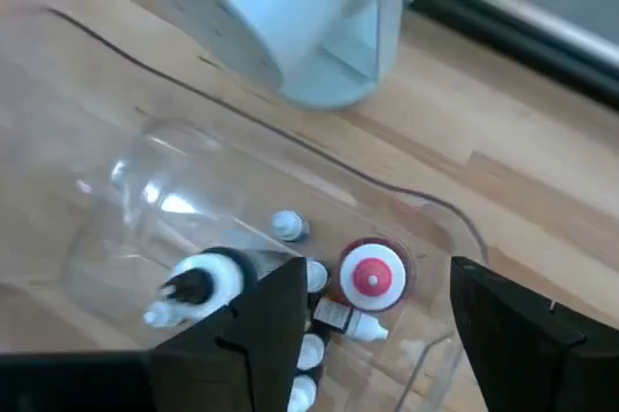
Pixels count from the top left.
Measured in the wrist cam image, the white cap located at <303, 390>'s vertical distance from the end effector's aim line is 4.5 inches down.
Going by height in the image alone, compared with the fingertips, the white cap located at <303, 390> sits lower.
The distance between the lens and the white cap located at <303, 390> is 8.2 inches.
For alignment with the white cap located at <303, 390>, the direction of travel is left.
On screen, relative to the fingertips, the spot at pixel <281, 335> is lower.
